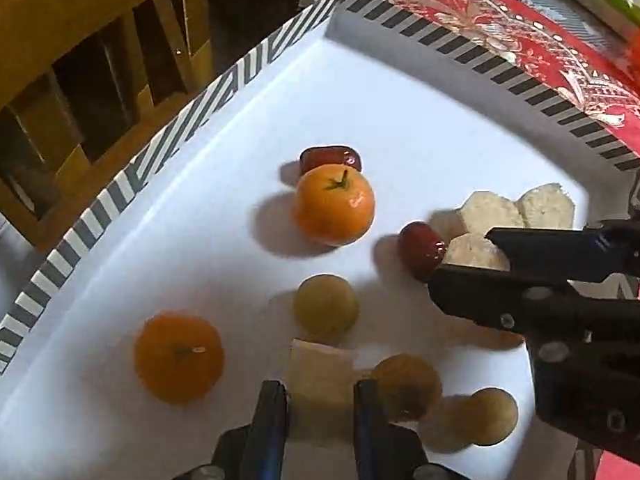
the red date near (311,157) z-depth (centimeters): 19.3
